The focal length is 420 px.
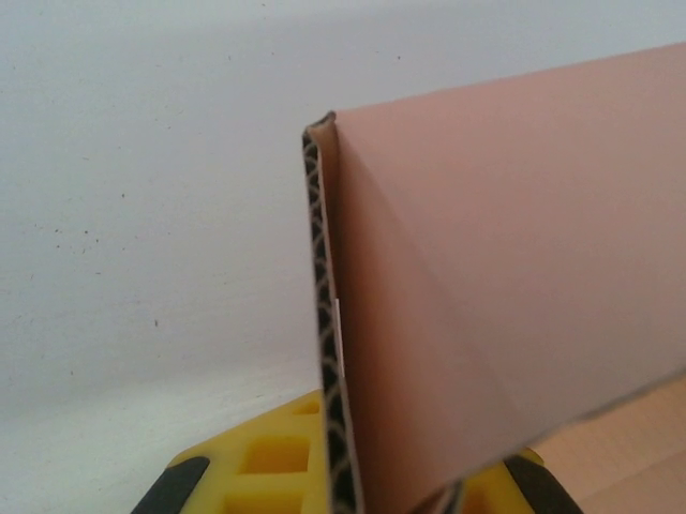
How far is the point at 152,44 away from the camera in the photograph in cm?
17.8

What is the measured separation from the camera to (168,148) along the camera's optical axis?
0.170 m

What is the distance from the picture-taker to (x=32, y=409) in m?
0.140

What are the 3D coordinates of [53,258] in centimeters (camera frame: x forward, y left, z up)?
(15.2, 10.4, -0.1)

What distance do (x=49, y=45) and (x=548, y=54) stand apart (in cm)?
24.3

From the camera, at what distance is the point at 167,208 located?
0.165 meters

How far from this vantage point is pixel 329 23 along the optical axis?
0.202 meters

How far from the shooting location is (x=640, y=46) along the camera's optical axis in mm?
249

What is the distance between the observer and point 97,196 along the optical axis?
6.29 inches

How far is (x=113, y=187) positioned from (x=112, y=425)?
0.088 m

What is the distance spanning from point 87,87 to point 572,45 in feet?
0.820

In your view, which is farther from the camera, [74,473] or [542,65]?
[542,65]

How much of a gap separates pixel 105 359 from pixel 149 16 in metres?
0.145

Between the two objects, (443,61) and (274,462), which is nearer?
(274,462)

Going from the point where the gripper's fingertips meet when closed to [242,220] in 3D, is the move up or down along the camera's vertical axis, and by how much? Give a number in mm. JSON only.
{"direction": "up", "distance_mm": 50}

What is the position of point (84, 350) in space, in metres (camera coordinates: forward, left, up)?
(0.148, 0.090, -0.033)

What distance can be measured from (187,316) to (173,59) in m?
0.110

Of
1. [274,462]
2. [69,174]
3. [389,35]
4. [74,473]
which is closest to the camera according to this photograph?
[274,462]

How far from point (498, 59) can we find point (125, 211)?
0.650 ft

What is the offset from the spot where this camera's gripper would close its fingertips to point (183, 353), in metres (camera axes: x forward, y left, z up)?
(0.062, 0.059, -0.001)

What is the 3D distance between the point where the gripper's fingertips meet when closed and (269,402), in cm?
7.3

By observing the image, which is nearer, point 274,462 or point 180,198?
point 274,462

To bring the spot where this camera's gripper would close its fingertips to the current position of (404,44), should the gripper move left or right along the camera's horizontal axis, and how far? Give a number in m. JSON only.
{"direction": "right", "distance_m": 0.031}

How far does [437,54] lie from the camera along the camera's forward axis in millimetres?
213

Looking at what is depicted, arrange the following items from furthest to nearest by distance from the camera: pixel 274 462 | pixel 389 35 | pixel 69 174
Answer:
pixel 389 35 > pixel 69 174 > pixel 274 462

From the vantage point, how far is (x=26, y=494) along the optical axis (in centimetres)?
13.5

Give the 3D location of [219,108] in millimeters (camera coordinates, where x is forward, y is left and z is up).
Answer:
(179, 51, 63)
